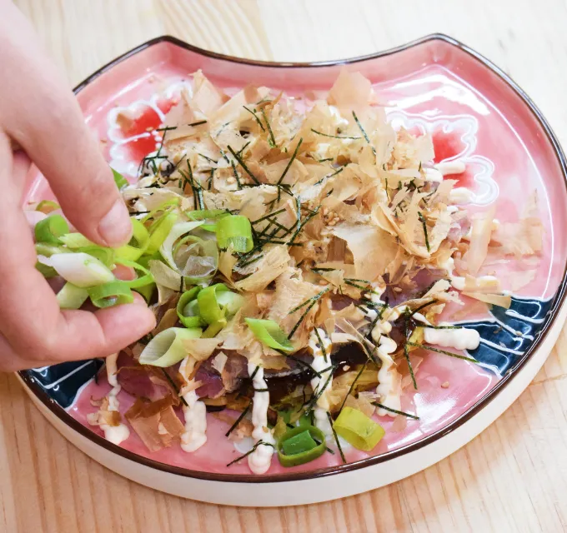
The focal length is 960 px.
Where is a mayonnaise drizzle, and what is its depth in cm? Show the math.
Location: (260, 423)
Edges: (257, 365), (263, 473)
Span in pixels = sqrt((263 - 257)**2 + (473 - 365)**2) = 108 px
Real span ~ 3.7 cm
Distance = focal length * real span / span in pixels = 960 * 3.7 / 108 = 32.9 cm
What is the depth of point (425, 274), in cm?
35.0
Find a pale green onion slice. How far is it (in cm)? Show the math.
Location: (80, 269)
Edges: (44, 259), (113, 278)
Span in pixels = sqrt((113 - 44)**2 + (278 - 259)**2) = 72 px
Real span ~ 2.3 cm
Distance = focal length * real span / span in pixels = 960 * 2.3 / 72 = 30.7 cm
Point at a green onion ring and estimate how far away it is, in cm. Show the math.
Location: (301, 445)
Edges: (278, 456), (323, 435)
Span in pixels = sqrt((323 - 278)**2 + (456 - 435)**2) = 50 px
Real span ~ 1.7 cm
Distance = focal length * real span / span in pixels = 960 * 1.7 / 50 = 32.6 cm
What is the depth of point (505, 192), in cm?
38.0
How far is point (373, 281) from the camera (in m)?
0.341
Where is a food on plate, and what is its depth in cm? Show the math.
Location: (284, 271)
Edges: (67, 308), (534, 200)
Span in pixels = sqrt((534 - 67)**2 + (308 - 200)**2) = 479 px
Real span ~ 17.1 cm
Distance = focal length * real span / span in pixels = 960 * 17.1 / 479 = 34.3 cm
